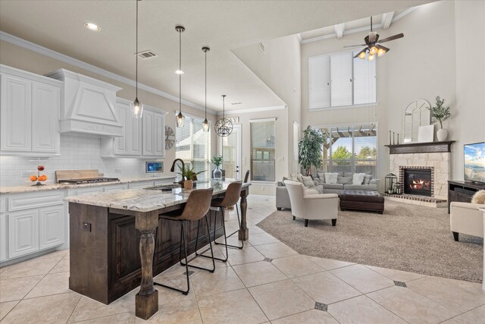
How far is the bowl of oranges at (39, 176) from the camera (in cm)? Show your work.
Opposite edges: (38, 165), (38, 185)
True span ≈ 29.4 cm
Apparent span = 185 - 165 = 20 px
Focal length ≈ 230 px
Distance = focal length * true span / apparent span = 230 * 29.4 / 20 = 338.1 cm
